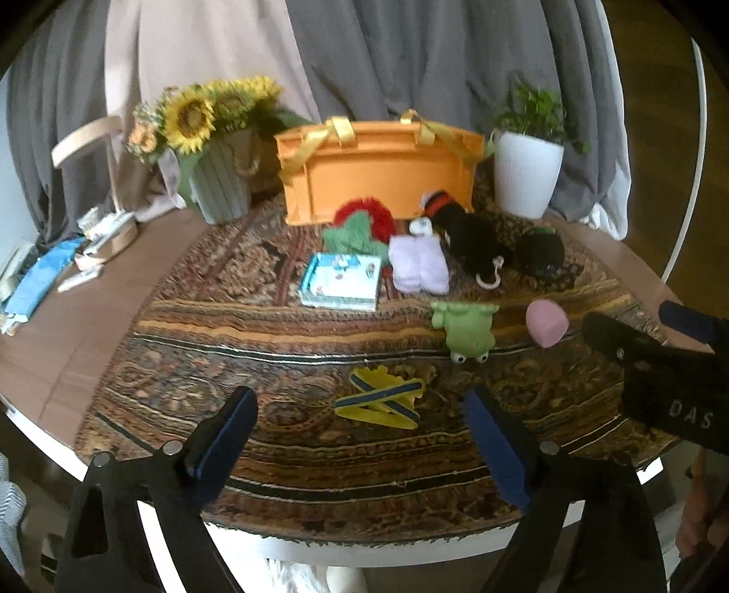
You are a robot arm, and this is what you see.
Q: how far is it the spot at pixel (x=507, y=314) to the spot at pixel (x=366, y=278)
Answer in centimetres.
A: ~14.0 cm.
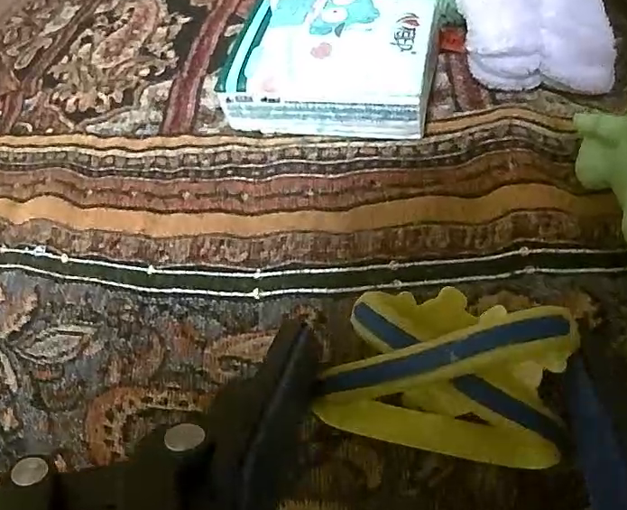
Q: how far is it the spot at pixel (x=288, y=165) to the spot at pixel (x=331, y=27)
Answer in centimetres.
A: ~5.0 cm.
